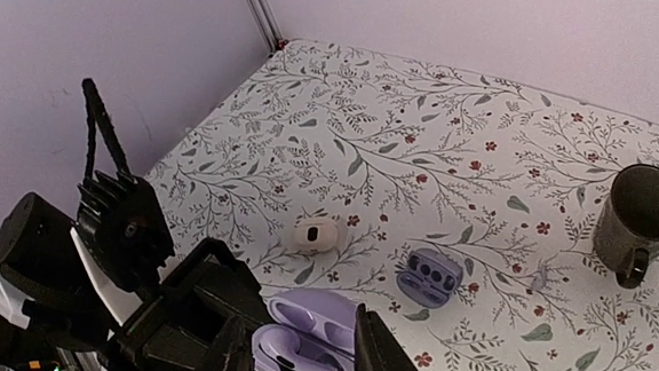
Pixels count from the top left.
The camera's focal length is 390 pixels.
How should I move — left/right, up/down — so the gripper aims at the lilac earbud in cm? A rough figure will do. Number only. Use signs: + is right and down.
[-1, 4]
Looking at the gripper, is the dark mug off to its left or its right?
right
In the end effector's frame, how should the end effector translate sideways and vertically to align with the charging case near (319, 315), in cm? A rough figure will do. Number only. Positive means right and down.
[1, 3]
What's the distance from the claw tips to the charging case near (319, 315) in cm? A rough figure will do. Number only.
5
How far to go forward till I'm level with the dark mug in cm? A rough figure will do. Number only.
13
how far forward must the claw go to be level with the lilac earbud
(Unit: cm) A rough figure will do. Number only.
2
